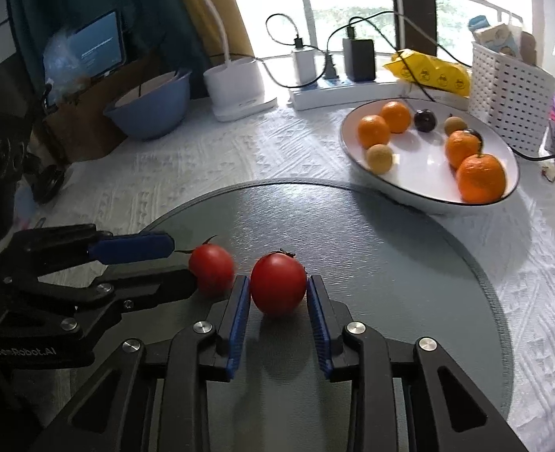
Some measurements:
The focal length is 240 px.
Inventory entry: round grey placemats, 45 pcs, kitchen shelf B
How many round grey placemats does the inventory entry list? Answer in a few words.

45 pcs

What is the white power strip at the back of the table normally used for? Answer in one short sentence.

It is used to plug several electrical devices into one power supply.

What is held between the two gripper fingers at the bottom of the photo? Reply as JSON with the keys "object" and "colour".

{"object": "round tomato-like item", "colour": "red"}

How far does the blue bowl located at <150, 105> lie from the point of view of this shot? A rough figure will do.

I'd estimate 0.28 m.

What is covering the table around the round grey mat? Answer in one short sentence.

The table is covered with a white, textured tablecloth.

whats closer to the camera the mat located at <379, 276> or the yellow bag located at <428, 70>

It's the mat.

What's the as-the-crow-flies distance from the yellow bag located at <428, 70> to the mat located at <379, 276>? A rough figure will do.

roughly 0.31 m

